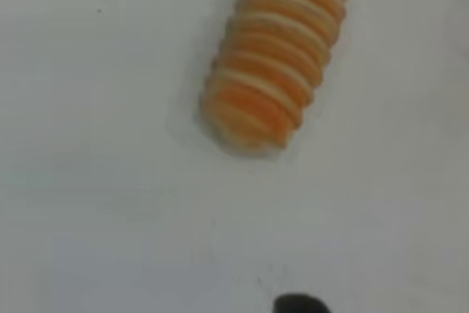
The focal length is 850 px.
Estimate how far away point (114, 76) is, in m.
0.516
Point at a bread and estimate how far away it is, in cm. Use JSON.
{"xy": [277, 42], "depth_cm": 49.1}
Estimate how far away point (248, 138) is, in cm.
48.3
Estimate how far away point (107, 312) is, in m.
0.455
